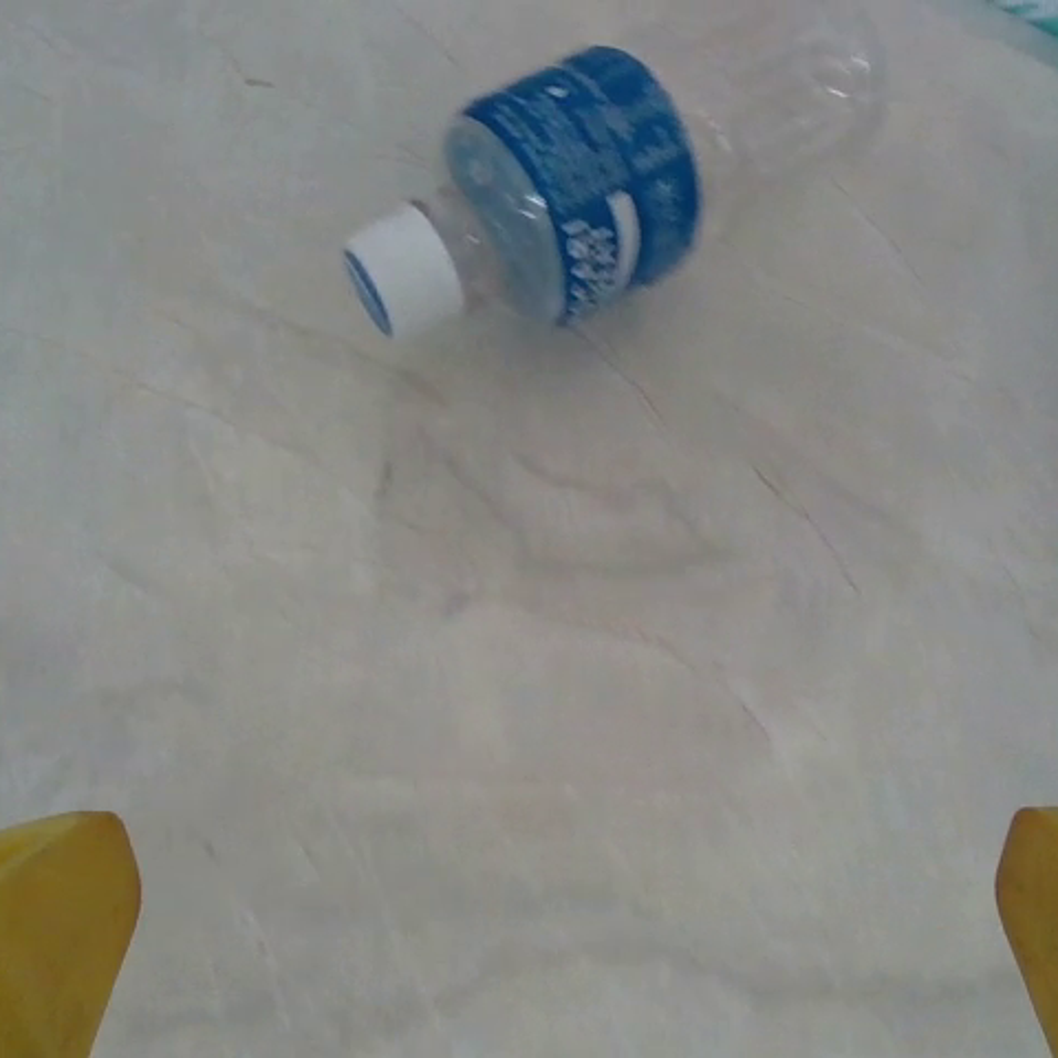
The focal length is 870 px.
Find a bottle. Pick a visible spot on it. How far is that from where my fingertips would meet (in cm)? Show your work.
Where the fingertips would meet: pixel (565, 859), depth: about 9.3 cm
Bottle: pixel (594, 166), depth: about 21.3 cm
Ahead = object depth - fingertip depth = 21.3 - 9.3 = 12.0 cm
Right of the fingertips: about 0.8 cm
Down from the fingertips: about -12.5 cm
Total distance = sqrt(ahead^2 + right^2 + down^2) = sqrt(12.0^2 + 0.8^2 + (-12.5)^2) = 17.3 cm
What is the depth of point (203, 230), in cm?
25.6
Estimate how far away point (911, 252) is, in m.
0.300
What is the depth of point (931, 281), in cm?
29.9
